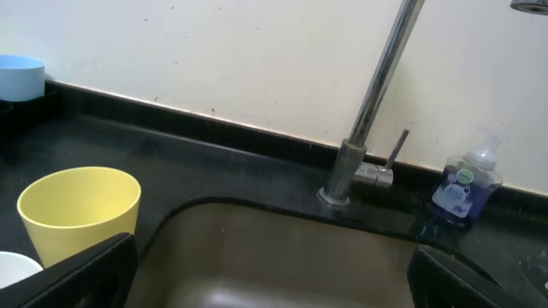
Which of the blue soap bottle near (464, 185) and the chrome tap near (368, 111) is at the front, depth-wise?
The chrome tap
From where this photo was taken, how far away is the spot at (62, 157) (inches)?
14.3 inches
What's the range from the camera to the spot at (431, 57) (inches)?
17.9 inches
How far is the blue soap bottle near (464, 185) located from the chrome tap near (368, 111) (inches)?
8.6 inches
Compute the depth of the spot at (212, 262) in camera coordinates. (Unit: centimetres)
30.4 centimetres
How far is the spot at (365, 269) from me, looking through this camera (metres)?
0.330 metres
